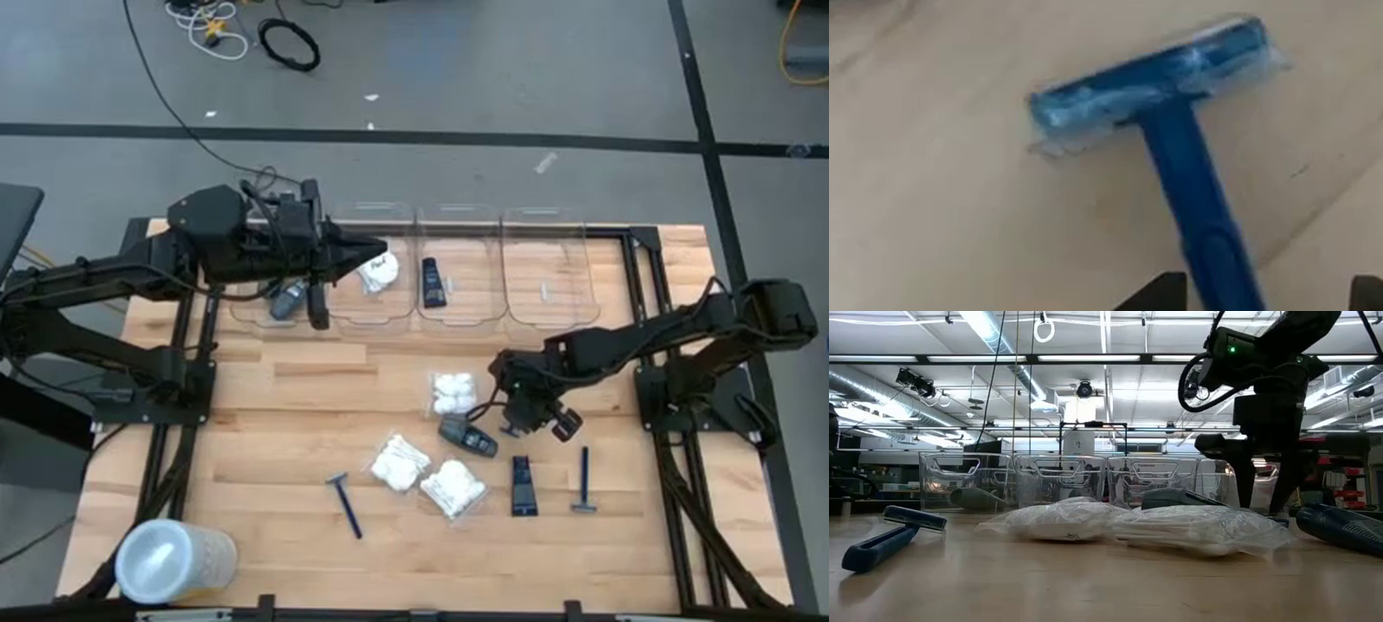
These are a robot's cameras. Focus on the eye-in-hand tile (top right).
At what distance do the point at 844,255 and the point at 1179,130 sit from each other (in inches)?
2.54

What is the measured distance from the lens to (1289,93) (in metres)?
0.12

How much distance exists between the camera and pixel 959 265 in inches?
4.86

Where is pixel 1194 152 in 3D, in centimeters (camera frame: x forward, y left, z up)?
(10.3, -1.4, 0.0)

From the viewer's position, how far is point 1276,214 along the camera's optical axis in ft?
0.40

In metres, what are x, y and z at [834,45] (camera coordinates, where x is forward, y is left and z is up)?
(0.122, 0.045, 0.019)

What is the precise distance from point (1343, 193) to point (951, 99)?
0.07m

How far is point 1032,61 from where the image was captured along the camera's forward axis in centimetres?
12.1

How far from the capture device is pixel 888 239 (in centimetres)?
12.4

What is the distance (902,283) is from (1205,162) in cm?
6.0

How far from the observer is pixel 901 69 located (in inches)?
4.81

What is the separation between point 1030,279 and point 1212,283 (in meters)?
0.04

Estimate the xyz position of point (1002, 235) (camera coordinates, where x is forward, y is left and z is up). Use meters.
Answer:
(0.123, 0.018, -0.015)

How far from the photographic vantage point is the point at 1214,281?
0.10 meters

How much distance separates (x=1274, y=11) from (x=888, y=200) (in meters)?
0.08

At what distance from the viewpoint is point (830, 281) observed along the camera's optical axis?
0.12 meters

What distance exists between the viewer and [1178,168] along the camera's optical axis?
0.339 feet
